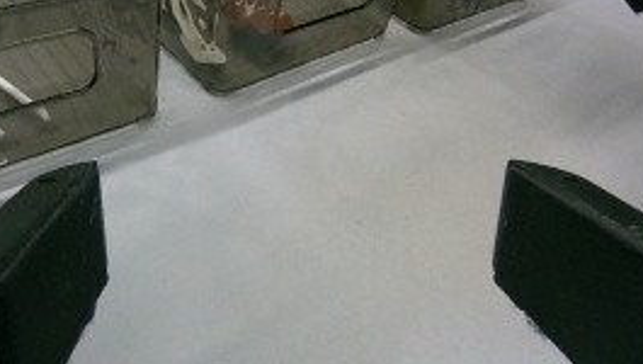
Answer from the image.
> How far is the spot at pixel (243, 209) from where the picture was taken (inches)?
9.3 inches
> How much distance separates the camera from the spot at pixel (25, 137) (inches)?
8.4 inches
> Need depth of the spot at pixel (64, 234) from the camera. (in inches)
3.0 inches
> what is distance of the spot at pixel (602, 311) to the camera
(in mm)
82 millimeters
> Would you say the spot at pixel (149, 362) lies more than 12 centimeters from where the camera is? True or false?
True
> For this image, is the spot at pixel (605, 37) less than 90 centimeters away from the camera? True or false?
True
